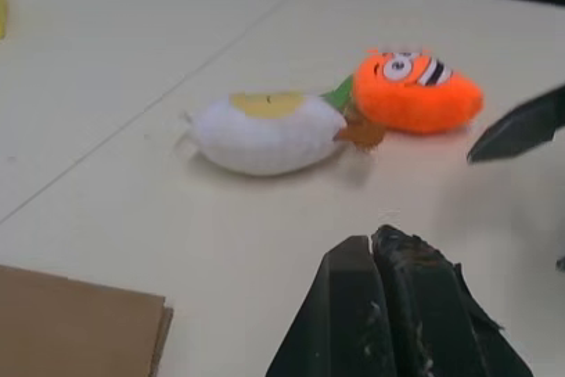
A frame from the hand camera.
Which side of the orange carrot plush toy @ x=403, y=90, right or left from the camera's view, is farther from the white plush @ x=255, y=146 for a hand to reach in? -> right
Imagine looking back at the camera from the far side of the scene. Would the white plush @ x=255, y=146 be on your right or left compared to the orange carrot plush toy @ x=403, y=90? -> right
